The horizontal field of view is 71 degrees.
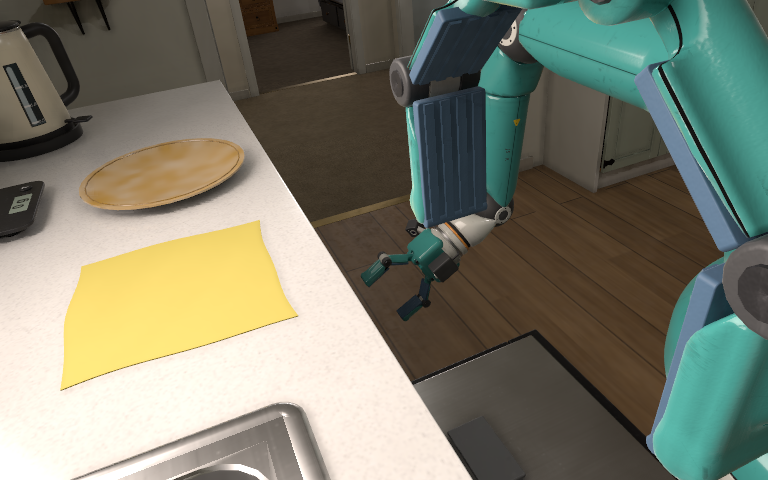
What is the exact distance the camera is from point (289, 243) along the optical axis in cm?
66.2

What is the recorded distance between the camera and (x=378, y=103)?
3.921 m

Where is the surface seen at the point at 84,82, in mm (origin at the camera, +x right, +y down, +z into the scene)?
(-1024, -538, 1853)

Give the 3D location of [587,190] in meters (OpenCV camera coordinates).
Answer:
(0.958, -0.233, 2.552)

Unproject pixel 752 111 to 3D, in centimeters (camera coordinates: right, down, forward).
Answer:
(5.2, -1.8, 7.6)

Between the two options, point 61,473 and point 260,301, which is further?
point 260,301

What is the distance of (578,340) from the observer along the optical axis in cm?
173.6

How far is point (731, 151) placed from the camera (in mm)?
77

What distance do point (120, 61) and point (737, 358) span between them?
2122 mm

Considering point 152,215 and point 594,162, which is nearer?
point 152,215

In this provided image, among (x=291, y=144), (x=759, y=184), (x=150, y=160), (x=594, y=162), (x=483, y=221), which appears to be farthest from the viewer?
(x=291, y=144)

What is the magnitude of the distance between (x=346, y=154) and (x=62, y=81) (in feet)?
5.292

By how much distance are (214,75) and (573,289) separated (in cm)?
152.3

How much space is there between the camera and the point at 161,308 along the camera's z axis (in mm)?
574

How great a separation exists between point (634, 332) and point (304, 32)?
5.653 meters

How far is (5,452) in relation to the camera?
1.424 feet

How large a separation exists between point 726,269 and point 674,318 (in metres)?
0.540

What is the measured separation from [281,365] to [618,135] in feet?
7.508

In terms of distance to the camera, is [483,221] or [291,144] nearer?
[483,221]

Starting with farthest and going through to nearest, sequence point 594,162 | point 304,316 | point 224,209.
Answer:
point 594,162
point 224,209
point 304,316

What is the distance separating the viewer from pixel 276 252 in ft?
2.125

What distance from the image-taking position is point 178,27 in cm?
188.6

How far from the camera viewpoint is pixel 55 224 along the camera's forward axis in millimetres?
766
